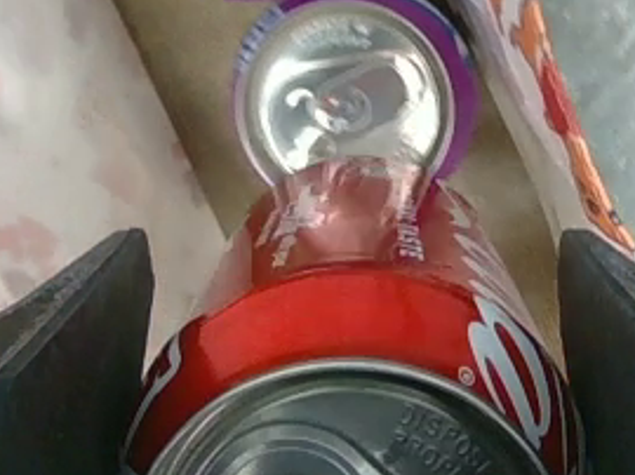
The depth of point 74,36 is 30.7 cm.
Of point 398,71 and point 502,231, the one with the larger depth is point 502,231.
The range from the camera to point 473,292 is 11.9 cm.
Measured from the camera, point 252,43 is 23.1 cm away.
